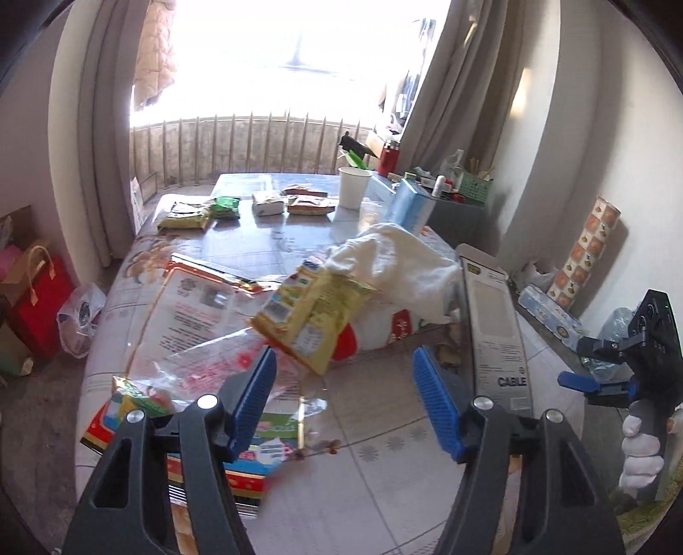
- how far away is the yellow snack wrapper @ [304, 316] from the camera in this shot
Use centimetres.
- 22.1 centimetres.
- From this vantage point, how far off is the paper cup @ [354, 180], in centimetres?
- 52.4 centimetres.
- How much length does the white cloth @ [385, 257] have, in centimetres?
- 11.5 centimetres.
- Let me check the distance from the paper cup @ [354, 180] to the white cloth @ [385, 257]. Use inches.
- 13.2 inches.
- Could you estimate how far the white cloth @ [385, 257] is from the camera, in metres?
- 0.253 metres.
